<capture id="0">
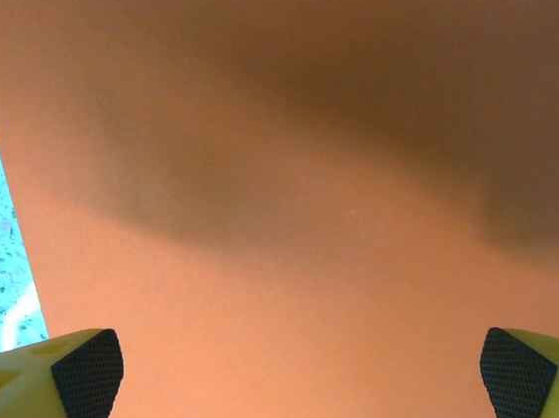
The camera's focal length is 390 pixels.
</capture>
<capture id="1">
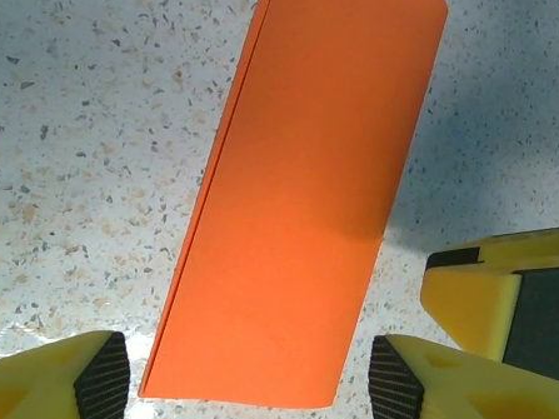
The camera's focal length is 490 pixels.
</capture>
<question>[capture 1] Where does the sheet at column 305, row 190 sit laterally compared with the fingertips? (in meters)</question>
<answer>0.023 m right</answer>
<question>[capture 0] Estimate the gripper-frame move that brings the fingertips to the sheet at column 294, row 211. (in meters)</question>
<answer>0.002 m left, 0.020 m up, 0.032 m forward</answer>
